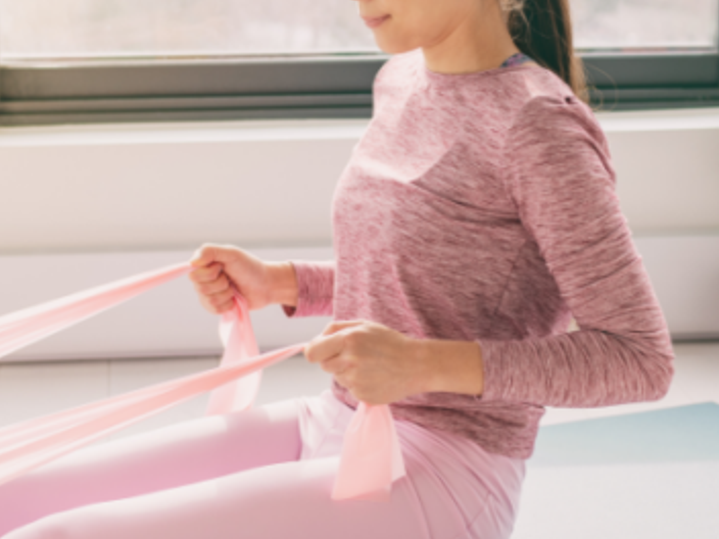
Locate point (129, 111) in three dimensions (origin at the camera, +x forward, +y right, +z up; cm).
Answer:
(333, -51, 35)

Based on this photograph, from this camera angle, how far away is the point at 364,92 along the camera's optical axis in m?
3.39

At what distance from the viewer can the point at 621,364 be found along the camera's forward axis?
5.14 ft

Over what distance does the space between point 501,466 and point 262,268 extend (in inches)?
15.2

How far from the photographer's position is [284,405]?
1.98 m

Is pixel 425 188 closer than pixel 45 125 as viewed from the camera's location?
Yes

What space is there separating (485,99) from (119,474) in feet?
2.12

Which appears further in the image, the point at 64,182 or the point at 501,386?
the point at 64,182

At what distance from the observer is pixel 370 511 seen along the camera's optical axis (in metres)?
1.74

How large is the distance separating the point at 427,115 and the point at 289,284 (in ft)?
1.04

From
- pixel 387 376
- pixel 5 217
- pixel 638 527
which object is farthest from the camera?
pixel 5 217

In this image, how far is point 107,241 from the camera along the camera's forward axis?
10.4 ft

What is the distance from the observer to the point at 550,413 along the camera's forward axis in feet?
9.24

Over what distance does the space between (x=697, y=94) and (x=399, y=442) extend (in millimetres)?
1970

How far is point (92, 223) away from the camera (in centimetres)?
316

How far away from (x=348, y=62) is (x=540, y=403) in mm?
1827

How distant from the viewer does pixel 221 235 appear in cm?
322

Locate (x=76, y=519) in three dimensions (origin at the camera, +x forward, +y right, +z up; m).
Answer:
(1.66, -0.31, -0.27)

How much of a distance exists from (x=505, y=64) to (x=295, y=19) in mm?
1703

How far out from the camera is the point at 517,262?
1.69 metres

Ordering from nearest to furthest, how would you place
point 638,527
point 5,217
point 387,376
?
point 387,376 → point 638,527 → point 5,217

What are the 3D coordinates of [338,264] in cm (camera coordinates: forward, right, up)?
(183, -3, 1)

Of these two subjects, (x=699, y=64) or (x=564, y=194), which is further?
(x=699, y=64)
